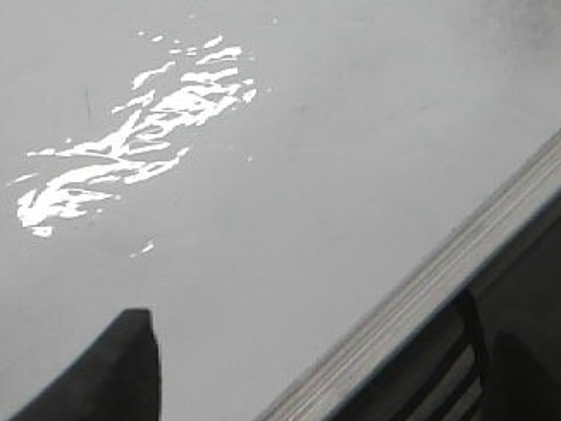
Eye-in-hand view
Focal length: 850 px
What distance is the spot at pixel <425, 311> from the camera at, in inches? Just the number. 13.3
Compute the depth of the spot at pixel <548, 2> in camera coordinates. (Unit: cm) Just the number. 35.6
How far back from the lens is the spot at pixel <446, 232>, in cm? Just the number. 34.5
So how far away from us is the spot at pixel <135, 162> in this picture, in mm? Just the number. 296
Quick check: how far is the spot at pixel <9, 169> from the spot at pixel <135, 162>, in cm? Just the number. 4.1
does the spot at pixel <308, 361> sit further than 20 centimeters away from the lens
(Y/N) Y
